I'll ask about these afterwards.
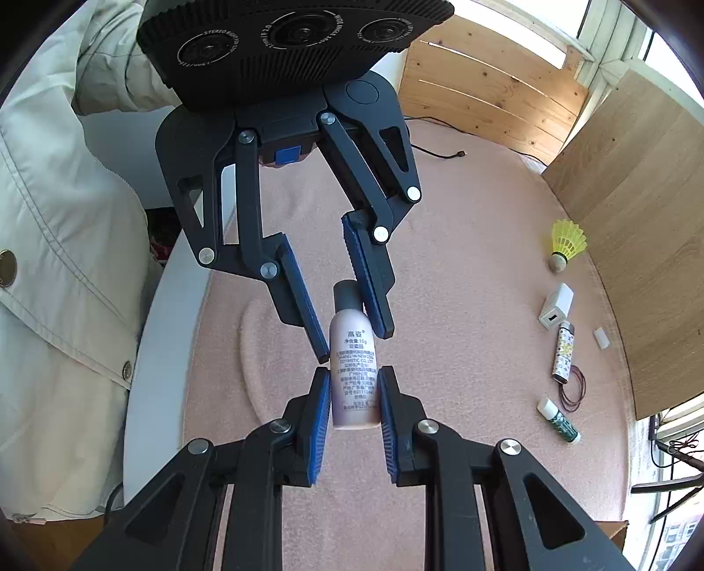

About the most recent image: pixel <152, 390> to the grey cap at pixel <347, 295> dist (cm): 18.8
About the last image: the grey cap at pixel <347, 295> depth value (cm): 12.2
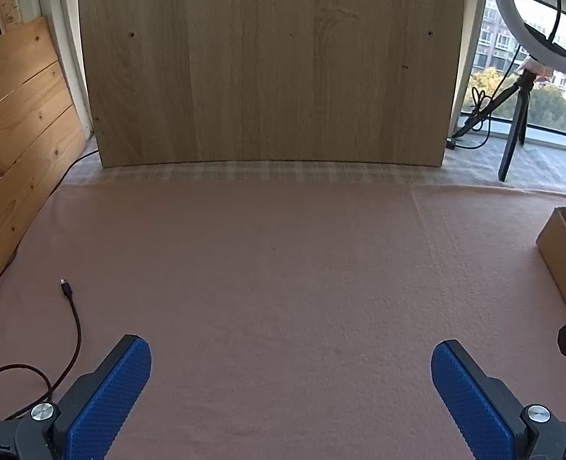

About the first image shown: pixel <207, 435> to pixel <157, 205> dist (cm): 85.7
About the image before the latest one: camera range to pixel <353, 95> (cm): 9.4
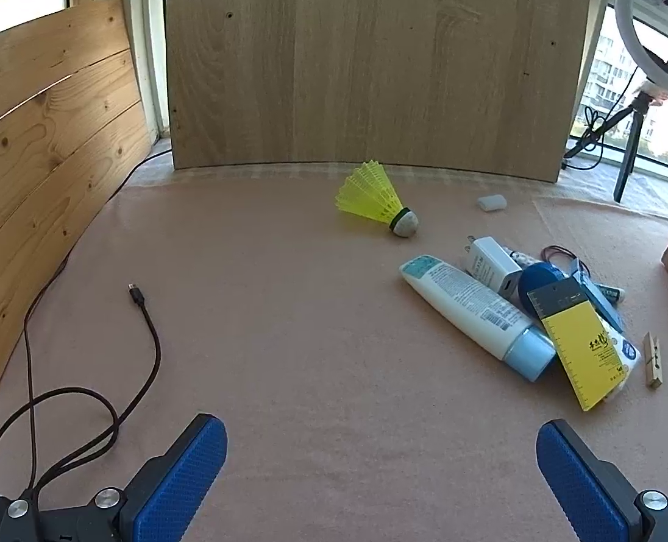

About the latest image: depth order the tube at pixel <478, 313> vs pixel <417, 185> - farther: pixel <417, 185>
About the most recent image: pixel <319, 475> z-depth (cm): 20.1
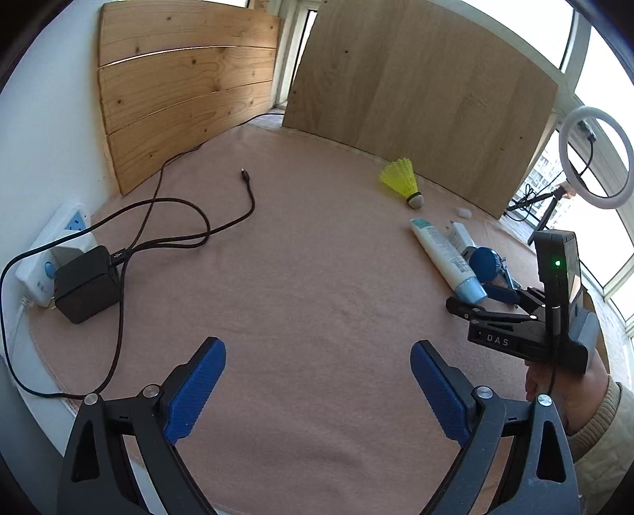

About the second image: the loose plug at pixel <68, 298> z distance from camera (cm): 33.0
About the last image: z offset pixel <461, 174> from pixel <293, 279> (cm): 20.8
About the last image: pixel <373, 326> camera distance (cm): 21.7
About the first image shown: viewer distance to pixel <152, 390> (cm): 17.3
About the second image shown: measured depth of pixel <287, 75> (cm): 43.6
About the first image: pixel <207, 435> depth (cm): 16.7
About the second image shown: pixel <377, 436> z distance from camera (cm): 23.6
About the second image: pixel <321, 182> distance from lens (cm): 47.1
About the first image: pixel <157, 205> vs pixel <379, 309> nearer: pixel <379, 309>
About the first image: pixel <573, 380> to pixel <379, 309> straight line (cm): 28.7
